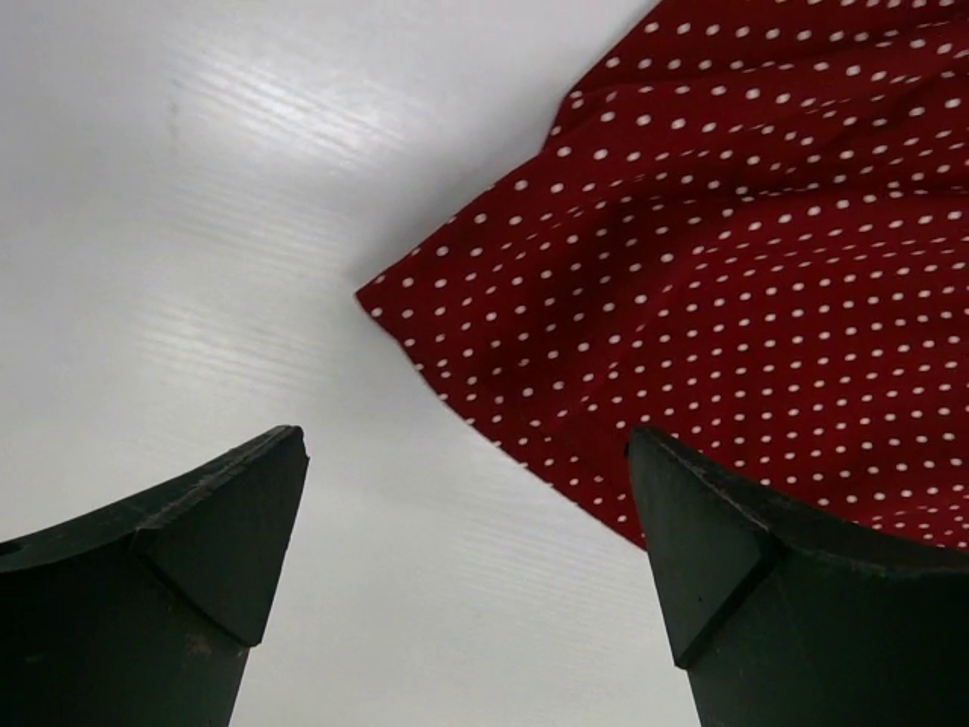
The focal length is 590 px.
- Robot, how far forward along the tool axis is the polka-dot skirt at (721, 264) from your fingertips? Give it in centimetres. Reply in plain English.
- Along the gripper's pointing direction, the polka-dot skirt at (721, 264) lies ahead of the fingertips by 10.7 centimetres.
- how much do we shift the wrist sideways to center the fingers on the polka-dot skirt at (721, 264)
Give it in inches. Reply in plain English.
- Relative to the jaws, the side-to-side position of the polka-dot skirt at (721, 264) is 4.0 inches right.
